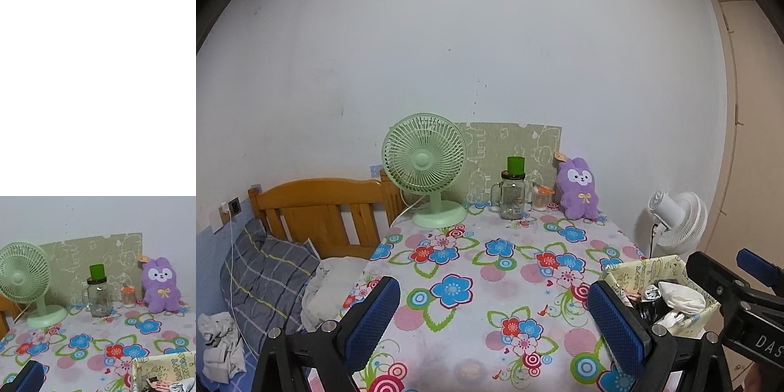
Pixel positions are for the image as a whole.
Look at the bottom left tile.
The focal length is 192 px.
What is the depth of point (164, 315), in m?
0.672
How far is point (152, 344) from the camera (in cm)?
52.1
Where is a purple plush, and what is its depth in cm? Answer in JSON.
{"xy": [161, 287], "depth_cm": 67.9}
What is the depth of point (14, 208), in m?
0.648
